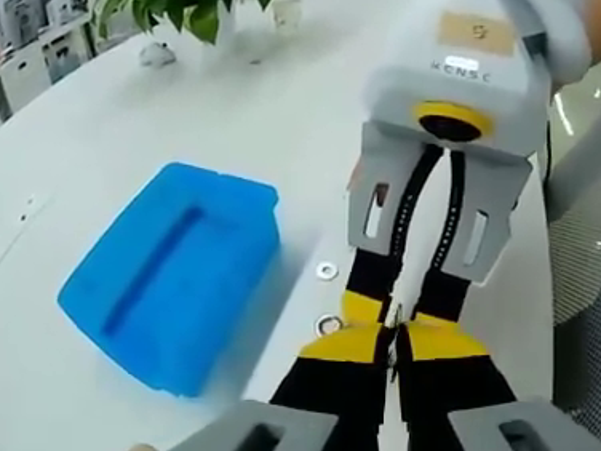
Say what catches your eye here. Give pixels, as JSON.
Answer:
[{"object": "tweezers", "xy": [392, 322]}]

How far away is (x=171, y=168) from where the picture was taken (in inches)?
11.65

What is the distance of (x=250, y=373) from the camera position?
21.6cm

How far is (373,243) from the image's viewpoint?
0.534 feet

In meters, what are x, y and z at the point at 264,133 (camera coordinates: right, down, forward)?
(-0.048, -0.112, 0.413)

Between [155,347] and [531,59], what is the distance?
11.18 inches

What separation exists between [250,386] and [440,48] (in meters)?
0.22

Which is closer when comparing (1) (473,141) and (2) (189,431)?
(1) (473,141)

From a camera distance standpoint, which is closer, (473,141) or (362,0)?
(473,141)

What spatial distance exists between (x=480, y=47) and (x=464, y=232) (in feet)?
0.29

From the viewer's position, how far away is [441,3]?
89 mm

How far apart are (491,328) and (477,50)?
0.644 feet

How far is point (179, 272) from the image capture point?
279mm

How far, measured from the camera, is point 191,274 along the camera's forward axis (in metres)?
0.28

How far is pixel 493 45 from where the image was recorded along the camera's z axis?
8.1 cm

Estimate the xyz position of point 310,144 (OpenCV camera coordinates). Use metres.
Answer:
(0.011, -0.093, 0.384)

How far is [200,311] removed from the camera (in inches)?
9.92
